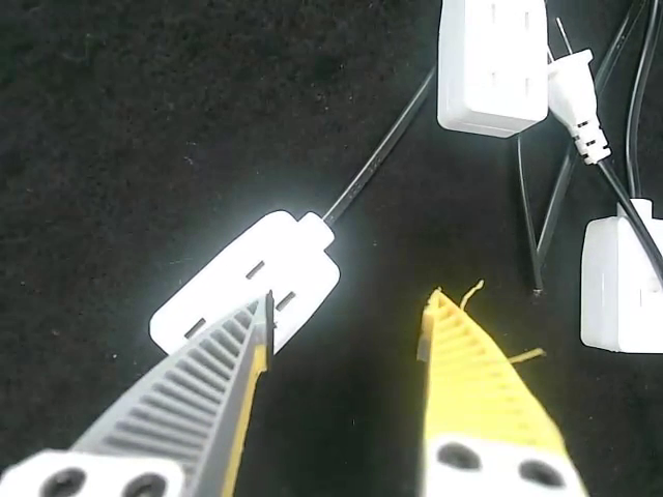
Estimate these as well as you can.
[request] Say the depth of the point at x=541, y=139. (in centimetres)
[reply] It's about 17.4 centimetres away.
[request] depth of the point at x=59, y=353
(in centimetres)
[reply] Looks like 13.3 centimetres.
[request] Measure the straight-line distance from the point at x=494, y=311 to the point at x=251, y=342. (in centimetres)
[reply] Approximately 10.1 centimetres.
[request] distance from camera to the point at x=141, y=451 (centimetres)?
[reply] It's about 7.7 centimetres away.
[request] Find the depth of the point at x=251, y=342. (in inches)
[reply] 4.2 inches or so.
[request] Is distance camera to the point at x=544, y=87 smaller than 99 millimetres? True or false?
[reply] False.
